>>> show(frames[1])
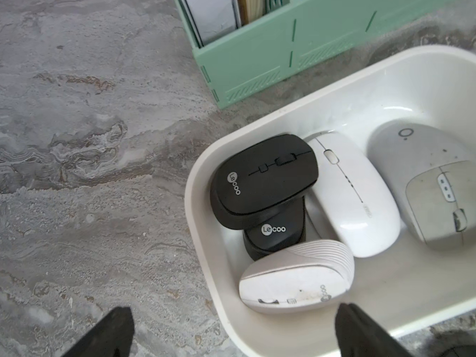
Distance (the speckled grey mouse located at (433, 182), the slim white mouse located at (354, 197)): 5.7 centimetres
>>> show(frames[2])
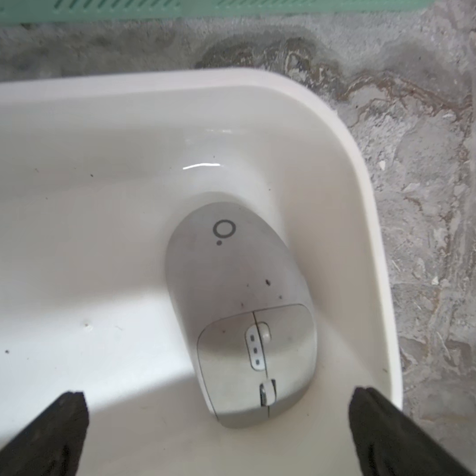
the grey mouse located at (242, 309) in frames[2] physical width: 6.1 centimetres
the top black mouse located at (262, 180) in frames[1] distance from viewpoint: 19.0 centimetres
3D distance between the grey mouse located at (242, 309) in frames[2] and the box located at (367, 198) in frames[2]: 6.4 centimetres
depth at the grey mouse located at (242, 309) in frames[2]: 12.8 centimetres
